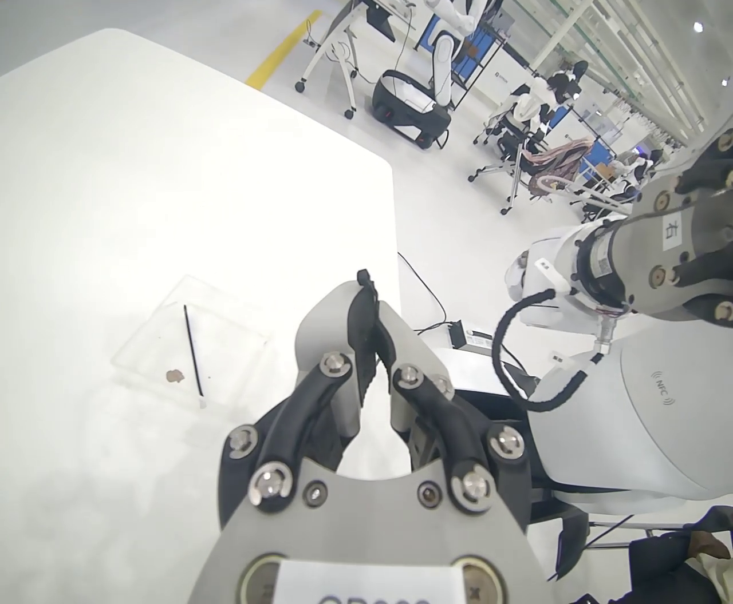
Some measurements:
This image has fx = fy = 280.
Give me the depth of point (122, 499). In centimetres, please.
17.8 centimetres
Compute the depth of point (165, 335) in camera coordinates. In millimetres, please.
244 millimetres
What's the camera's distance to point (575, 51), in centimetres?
413.4 centimetres
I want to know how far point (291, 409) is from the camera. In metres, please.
0.077 metres
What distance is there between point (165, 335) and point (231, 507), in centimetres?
24.2 centimetres
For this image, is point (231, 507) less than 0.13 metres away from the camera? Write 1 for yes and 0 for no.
1
